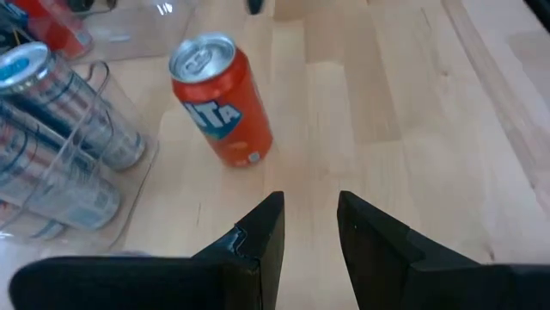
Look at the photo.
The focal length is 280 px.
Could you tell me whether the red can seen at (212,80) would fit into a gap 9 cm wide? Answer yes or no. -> yes
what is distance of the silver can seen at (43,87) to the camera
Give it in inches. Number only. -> 9
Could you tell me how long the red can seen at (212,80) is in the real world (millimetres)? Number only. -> 124
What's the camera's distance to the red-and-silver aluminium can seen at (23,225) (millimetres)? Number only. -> 253
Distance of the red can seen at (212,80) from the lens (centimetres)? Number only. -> 20
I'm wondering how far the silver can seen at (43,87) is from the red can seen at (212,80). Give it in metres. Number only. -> 0.14
